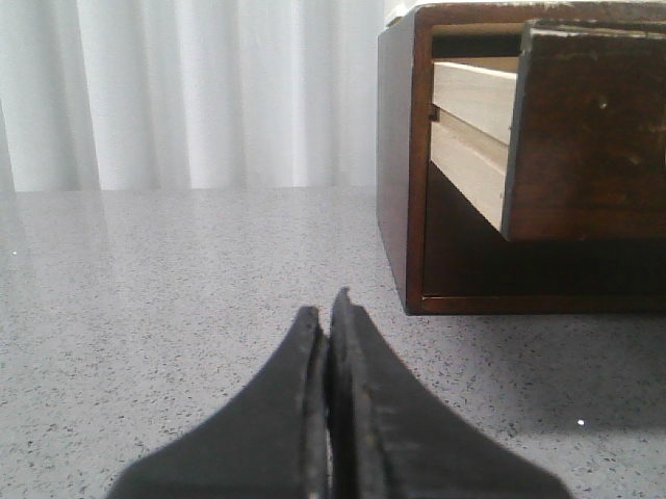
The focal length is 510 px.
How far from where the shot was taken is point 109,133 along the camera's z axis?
767 millimetres

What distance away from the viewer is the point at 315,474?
6.2cm

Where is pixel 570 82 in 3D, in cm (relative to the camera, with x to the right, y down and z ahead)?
(8.2, -5.0, 17.8)

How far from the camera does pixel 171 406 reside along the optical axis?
0.913 ft

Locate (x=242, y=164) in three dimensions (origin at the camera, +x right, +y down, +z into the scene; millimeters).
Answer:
(-139, -95, 783)

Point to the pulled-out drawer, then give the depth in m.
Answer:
(583,136), 0.185 m

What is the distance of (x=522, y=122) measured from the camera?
0.185 meters

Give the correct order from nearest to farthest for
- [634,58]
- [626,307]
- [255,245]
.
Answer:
[634,58] < [626,307] < [255,245]

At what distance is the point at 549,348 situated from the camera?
32.6 centimetres

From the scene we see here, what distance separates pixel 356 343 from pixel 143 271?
1.359 ft

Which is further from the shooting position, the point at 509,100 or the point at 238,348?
the point at 238,348

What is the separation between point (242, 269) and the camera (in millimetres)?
467

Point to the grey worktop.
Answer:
(157,313)

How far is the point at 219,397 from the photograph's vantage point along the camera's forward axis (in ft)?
0.935

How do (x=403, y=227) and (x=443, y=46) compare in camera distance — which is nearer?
(x=443, y=46)

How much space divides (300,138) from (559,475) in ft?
2.011

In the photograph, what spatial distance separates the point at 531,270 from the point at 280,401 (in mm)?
325

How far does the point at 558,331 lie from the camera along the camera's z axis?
1.140 ft

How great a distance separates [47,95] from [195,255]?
1.404 feet
